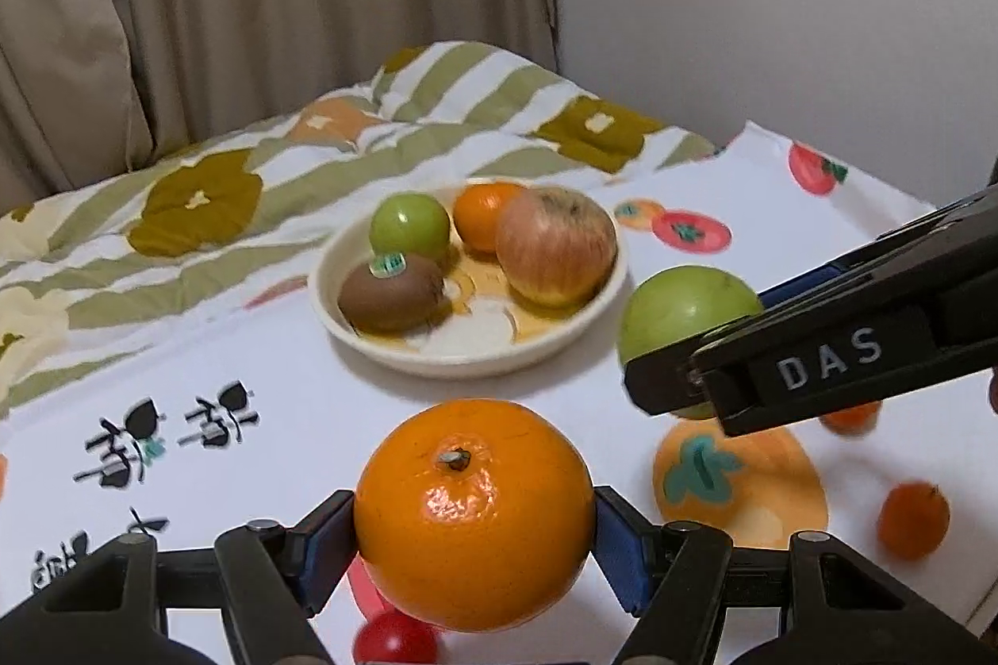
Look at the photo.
Prompt: Please work out how wide the kiwi is. No need to be exact.
Response: 0.06 metres

Prompt: What's the distance to the small green apple @ (688, 301) from the camera position? No need to be exact.
Response: 0.18 metres

Prompt: What depth would a depth sensor at the camera report for the kiwi? No need to be exact.
Response: 0.34 metres

